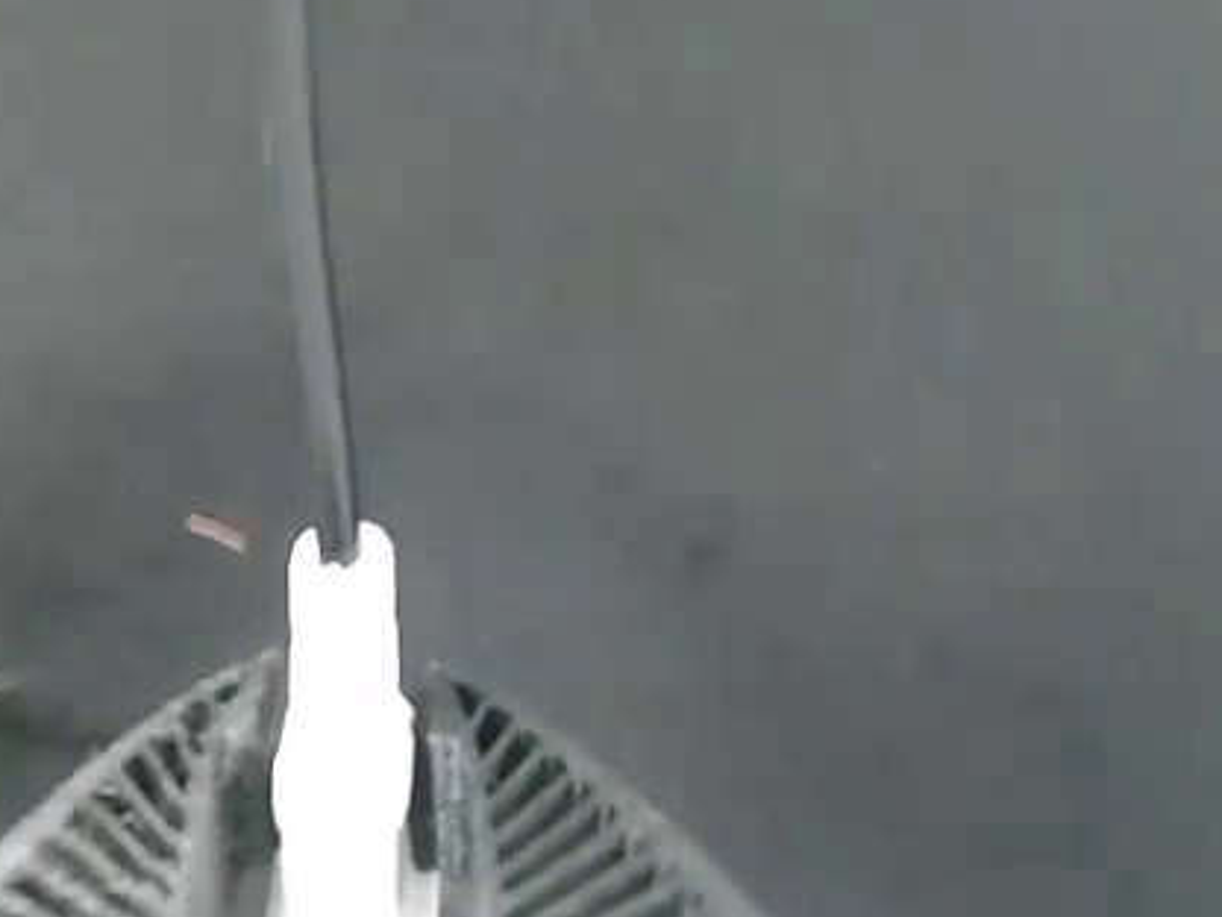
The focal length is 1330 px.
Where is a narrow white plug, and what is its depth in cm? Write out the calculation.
Pixel: (339, 721)
Opposite edges: (272, 795), (416, 804)
Size in pixels = √((416 − 272)² + (804 − 795)²) = 144 px
Real size ≈ 1.3 cm
Depth = focal length × real size / size in pixels = 1330 × 1.3 / 144 = 12.0 cm
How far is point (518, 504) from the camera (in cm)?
26.8
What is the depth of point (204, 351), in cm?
27.0
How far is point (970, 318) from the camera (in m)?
0.29
